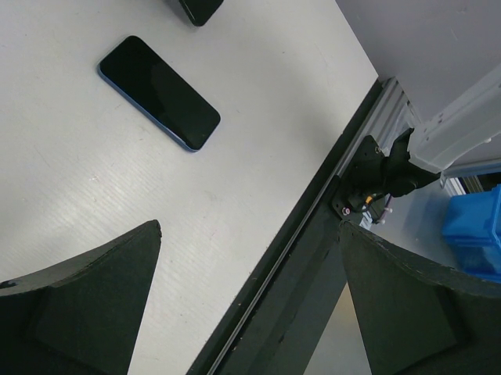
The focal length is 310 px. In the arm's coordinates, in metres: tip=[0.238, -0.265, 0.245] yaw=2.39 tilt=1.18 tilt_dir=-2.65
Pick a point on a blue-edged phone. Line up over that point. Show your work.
Blue-edged phone: pixel (158, 93)
Spot straight below the gripper: (123, 239)
Offset right in the picture: about 0.025 m
Offset up in the picture: about 0.174 m
Picture right, in the arm's axes = (cos(yaw), sin(yaw)) = (cos(2.39), sin(2.39)) = (-0.731, 0.683)
Picture up, in the arm's axes = (-sin(yaw), cos(yaw)) = (-0.683, -0.731)
Move = offset right * picture right + offset up * picture up = 0.025 * (-0.731, 0.683) + 0.174 * (-0.683, -0.731) = (-0.137, -0.110) m
Target = tip + move = (0.238, -0.265) + (-0.137, -0.110) = (0.101, -0.375) m
Distance to move = sqrt((-0.137)^2 + (-0.110)^2) = 0.176 m
Lined up before moving (within 0.02 m)? 0.176 >= 0.02, so no
